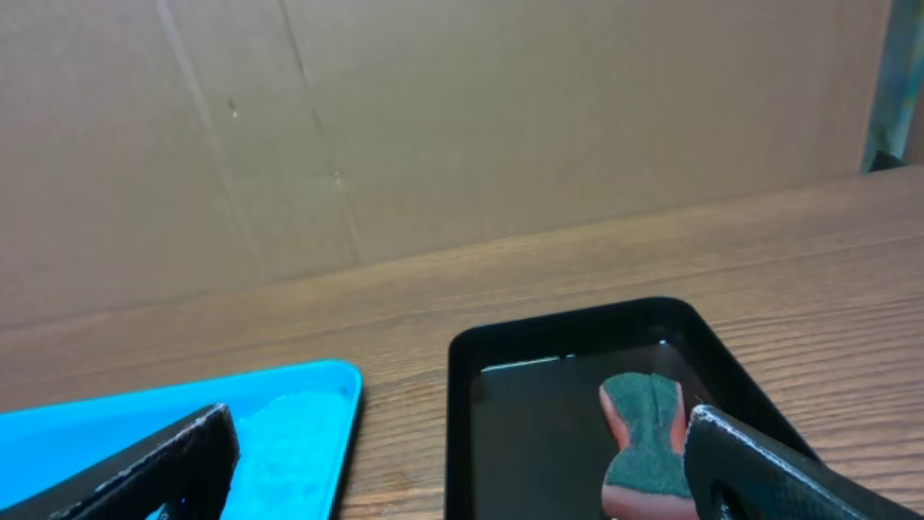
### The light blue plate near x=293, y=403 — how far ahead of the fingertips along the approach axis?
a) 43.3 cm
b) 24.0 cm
b

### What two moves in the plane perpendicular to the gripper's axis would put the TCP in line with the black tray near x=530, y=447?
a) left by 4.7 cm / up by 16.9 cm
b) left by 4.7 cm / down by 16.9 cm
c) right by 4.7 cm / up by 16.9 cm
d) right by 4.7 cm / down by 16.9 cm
d

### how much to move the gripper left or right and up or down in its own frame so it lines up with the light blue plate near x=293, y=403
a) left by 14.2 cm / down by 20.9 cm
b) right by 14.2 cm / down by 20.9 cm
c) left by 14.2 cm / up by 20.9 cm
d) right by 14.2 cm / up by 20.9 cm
a

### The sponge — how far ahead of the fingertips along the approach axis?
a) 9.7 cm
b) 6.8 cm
a

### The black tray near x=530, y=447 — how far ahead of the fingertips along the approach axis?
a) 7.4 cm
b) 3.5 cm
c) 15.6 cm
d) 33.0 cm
c

